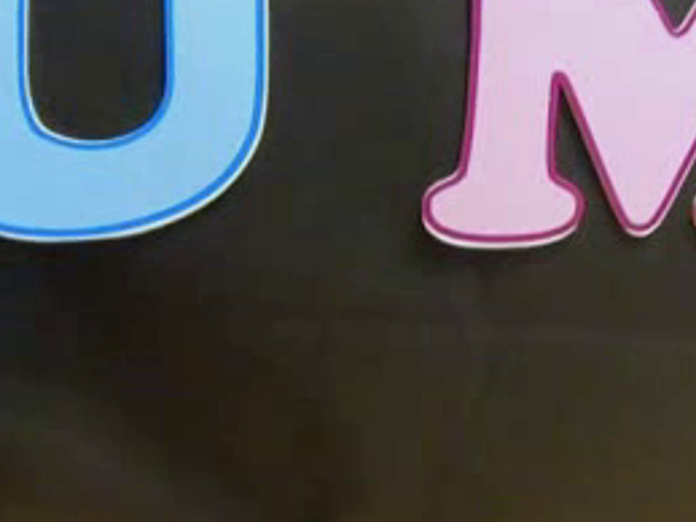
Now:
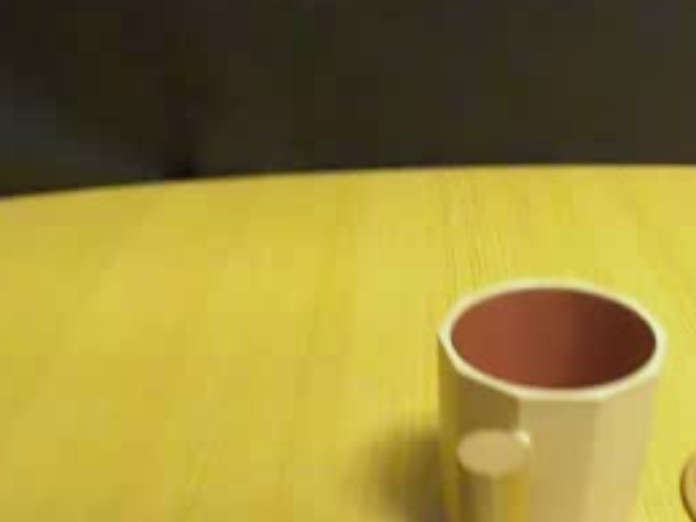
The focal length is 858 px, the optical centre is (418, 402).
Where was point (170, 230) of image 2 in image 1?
out of view
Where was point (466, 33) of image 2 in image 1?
[581, 439]
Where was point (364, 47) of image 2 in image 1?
[494, 449]
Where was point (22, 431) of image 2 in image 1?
out of view
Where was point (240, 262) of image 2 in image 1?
out of view
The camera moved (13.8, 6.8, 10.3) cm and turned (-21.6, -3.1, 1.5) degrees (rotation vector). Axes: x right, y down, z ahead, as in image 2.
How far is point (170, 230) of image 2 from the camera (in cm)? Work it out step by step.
In image 1: out of view, so can't triangulate
Depth by eye ≈ 59.5 cm
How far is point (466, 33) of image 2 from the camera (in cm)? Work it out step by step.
In image 1: (581, 439)
Lens distortion: too large to triangulate
Depth by eye ≈ 56.6 cm
